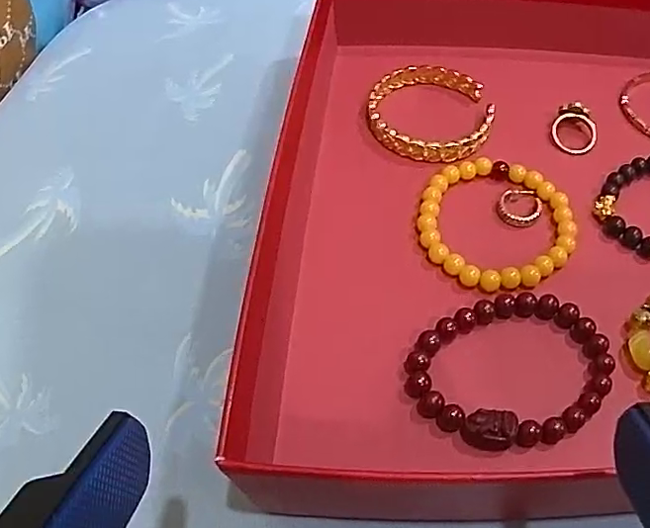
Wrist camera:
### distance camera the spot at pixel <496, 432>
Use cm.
17.1 centimeters

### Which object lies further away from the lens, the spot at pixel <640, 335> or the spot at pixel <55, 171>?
The spot at pixel <55, 171>

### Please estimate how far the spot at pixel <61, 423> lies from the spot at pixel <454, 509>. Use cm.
13.4 centimeters

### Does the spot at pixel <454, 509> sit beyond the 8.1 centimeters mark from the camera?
Yes

